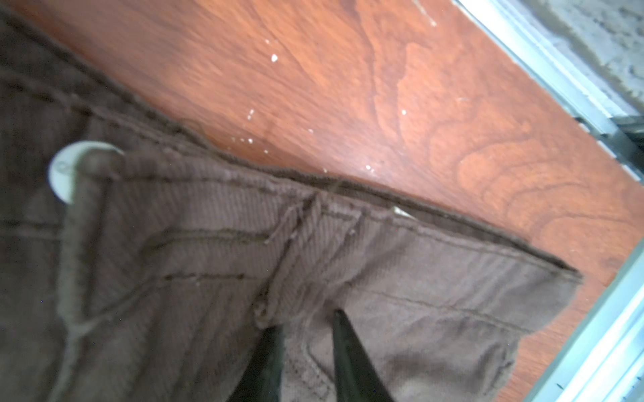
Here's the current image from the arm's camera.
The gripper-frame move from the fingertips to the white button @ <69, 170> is 6.5 cm to the left, 6.7 cm up and 0.7 cm back.
